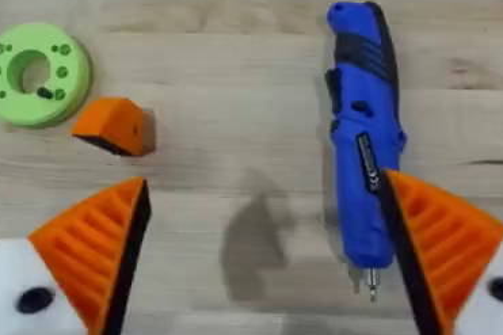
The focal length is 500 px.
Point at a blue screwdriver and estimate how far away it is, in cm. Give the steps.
Position in the image: (366, 133)
Endpoints: (356, 3), (380, 269)
Apparent size = √((380 - 356)² + (269 - 3)²) = 267 px
Real size ≈ 20.0 cm
Distance = focal length · real size / apparent size = 500 · 20.0 / 267 = 37.5 cm
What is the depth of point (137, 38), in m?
0.43
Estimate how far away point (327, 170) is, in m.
0.40
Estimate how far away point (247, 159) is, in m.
0.40
